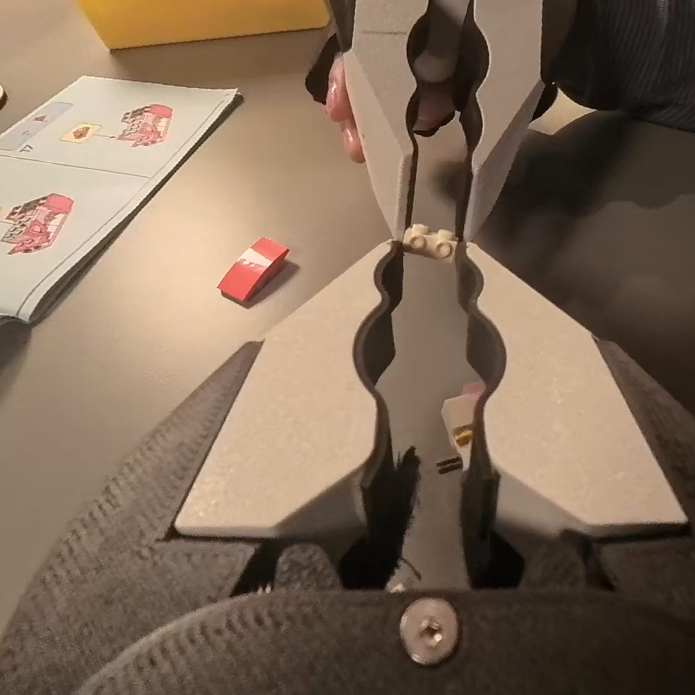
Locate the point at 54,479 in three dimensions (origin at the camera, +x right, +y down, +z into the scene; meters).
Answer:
(-0.098, 0.043, 0.200)

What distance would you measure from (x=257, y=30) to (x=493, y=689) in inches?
17.66

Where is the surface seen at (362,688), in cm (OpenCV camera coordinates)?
(0.2, 3.2, 5.0)

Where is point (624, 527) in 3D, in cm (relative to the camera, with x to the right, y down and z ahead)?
(3.7, 2.3, 6.1)

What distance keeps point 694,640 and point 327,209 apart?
242 mm

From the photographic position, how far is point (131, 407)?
21.1 centimetres

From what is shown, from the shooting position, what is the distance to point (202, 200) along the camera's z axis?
0.911 ft

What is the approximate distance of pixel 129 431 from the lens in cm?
20.5

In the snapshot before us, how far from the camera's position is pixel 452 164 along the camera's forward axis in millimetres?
267

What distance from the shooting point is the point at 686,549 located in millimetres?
58

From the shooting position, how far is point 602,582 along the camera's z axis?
0.060m

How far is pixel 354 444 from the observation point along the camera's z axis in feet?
0.255

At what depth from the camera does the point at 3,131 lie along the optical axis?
1.126 ft

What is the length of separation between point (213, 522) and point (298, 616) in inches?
0.79

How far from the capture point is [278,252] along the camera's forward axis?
0.770ft

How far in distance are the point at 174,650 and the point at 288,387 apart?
0.134 feet
